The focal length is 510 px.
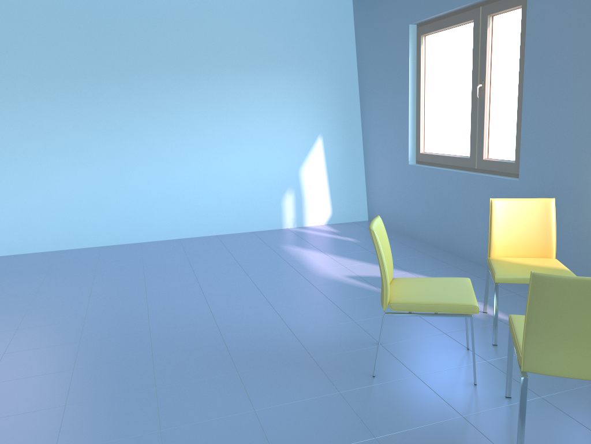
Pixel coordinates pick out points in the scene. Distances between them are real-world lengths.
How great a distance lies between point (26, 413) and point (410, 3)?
427 cm

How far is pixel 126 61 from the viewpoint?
16.5 ft

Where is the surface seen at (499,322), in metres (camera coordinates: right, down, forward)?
(1.17, 0.58, 2.94)

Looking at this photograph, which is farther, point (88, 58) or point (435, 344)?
point (88, 58)

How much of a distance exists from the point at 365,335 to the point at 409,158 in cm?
249

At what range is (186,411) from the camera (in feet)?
7.14

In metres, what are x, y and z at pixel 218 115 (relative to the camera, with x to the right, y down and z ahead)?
(-0.80, -1.11, 5.33)

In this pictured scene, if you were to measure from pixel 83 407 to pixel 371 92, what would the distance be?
429 cm

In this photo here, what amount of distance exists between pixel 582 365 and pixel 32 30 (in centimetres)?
513

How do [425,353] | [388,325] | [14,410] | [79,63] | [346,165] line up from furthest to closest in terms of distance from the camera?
1. [346,165]
2. [79,63]
3. [388,325]
4. [425,353]
5. [14,410]

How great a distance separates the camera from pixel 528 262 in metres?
2.80

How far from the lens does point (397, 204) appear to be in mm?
5200

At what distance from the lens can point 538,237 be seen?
113 inches

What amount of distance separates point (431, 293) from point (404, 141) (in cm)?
282

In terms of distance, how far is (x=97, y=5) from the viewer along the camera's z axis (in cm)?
494

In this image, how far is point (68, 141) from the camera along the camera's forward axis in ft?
16.2

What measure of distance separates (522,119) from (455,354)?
1.74 meters

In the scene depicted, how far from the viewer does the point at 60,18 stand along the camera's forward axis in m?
4.85

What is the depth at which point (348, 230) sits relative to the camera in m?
5.41

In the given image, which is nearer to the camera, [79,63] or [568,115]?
[568,115]

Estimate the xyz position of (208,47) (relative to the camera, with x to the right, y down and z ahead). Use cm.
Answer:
(-90, -180, 527)

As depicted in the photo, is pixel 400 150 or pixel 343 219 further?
pixel 343 219

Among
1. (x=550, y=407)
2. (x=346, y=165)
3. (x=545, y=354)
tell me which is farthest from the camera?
(x=346, y=165)
